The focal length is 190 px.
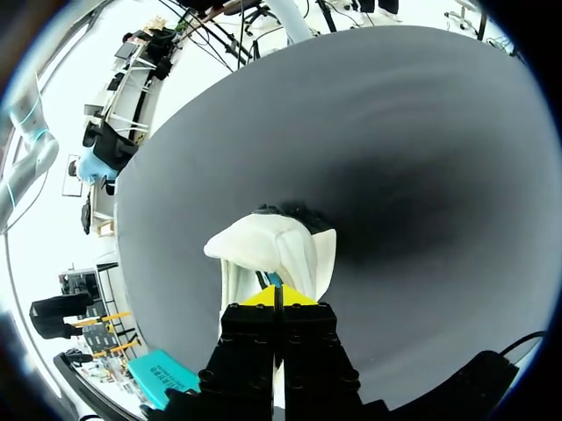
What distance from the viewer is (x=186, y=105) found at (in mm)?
327

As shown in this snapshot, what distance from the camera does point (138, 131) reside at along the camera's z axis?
2.195m

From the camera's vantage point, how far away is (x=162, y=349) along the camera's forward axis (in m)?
0.410

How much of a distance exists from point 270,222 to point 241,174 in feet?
0.476

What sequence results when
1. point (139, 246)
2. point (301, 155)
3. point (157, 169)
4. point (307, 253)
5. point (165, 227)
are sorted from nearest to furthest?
point (307, 253), point (301, 155), point (165, 227), point (157, 169), point (139, 246)

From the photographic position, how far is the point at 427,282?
14.2 cm

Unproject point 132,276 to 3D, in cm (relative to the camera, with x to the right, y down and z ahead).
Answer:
(-51.5, 21.6, 47.1)

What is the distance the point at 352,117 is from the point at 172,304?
1.583 feet

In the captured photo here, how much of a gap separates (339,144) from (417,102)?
12.1cm

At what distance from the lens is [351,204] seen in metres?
0.183

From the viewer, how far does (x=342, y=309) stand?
0.183 m

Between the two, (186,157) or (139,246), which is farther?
(139,246)

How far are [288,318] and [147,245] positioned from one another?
46.3 cm

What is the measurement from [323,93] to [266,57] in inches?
5.90

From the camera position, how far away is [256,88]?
0.241 metres

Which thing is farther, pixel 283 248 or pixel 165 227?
pixel 165 227

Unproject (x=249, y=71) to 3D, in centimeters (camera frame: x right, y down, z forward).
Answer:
(-5.2, -25.2, 25.0)

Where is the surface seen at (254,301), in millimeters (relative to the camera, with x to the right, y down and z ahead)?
(-13, 45, 89)

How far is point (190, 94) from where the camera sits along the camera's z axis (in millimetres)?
1617

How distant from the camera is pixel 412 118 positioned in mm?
149

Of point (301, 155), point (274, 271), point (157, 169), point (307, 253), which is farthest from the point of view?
point (157, 169)

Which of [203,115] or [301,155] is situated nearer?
[301,155]

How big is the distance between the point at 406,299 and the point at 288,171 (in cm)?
20.2
